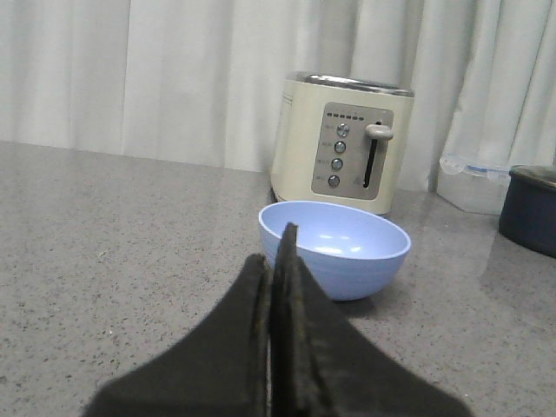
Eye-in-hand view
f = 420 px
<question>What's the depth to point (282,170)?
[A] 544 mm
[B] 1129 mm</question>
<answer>[A] 544 mm</answer>
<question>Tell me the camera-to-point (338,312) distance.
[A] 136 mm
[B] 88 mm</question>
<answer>[B] 88 mm</answer>
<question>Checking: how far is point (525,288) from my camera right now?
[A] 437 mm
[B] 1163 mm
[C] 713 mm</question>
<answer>[A] 437 mm</answer>
